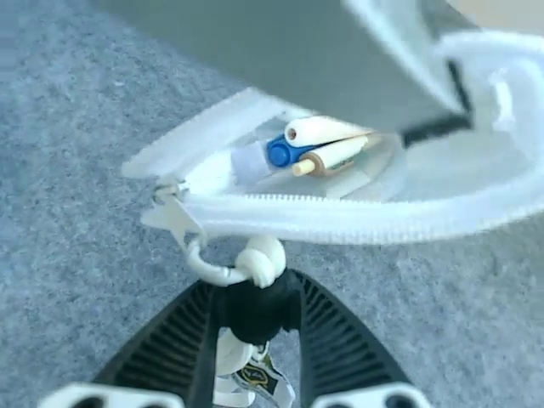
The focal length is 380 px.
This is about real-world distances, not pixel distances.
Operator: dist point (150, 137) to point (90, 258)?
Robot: ~8.9 centimeters.
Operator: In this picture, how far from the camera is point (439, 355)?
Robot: ~22.5 centimeters.
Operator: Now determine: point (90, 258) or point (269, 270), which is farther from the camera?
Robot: Point (90, 258).
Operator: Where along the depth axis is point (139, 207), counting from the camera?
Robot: ~23.0 centimeters.
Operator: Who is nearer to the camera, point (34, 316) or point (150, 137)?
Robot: Point (34, 316).
